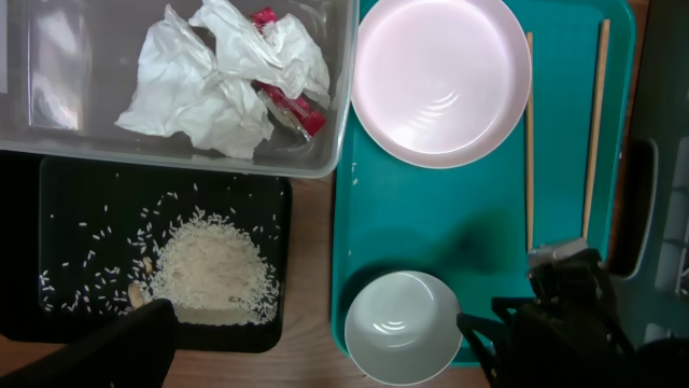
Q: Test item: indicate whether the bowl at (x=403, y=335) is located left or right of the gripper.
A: Hmm, right.
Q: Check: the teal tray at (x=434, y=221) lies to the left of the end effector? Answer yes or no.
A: no
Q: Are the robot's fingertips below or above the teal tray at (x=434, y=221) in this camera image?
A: In the camera image, the robot's fingertips are below the teal tray at (x=434, y=221).
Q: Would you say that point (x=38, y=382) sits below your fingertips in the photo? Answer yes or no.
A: Yes.
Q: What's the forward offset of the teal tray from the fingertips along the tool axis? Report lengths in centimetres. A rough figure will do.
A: About 26cm along the axis.
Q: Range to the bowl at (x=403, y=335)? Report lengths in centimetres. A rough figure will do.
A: Approximately 40cm.
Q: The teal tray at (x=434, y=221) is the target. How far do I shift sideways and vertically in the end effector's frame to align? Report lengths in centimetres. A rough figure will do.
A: Move the gripper 10cm right and 12cm down.
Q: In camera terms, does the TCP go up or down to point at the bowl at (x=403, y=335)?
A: Down from the camera's view.
